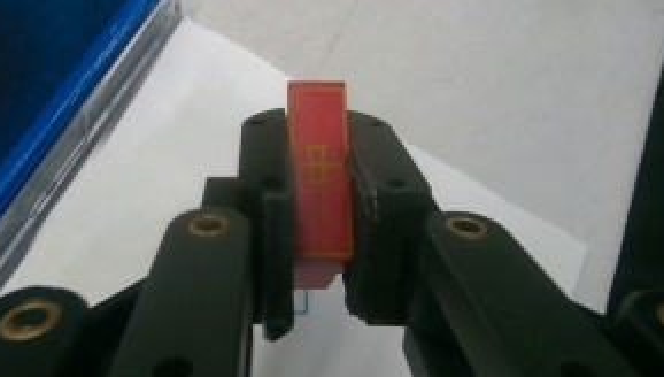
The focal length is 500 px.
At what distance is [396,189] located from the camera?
0.086 metres

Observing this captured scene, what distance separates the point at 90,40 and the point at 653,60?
7.63 inches

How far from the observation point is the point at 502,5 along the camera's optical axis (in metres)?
0.190

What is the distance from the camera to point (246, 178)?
88 mm

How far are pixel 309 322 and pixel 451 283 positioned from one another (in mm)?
73

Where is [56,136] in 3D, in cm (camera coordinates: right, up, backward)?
(-7.4, 1.4, -12.7)

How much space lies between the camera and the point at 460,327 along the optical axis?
69 mm

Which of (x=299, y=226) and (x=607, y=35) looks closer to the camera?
(x=299, y=226)

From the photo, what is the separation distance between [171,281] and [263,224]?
0.076 ft

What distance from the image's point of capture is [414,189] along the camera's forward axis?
3.41 inches

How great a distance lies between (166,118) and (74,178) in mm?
32

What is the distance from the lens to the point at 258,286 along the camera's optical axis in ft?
0.281

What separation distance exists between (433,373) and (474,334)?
0.70 inches

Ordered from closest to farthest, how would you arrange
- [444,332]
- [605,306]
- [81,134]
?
[444,332] → [81,134] → [605,306]

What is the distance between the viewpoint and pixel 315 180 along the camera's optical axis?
3.98 inches

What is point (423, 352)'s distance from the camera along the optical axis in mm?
83

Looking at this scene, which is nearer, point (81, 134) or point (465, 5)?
point (81, 134)

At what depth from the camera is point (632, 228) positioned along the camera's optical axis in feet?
0.564

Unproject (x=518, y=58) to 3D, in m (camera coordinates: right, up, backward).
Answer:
(0.064, 0.045, -0.183)

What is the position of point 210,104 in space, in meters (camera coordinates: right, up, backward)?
(-0.038, 0.026, -0.154)

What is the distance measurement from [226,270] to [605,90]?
16.7cm

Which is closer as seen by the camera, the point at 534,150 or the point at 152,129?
the point at 152,129

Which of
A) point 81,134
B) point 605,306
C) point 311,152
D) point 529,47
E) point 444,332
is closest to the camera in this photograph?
point 444,332
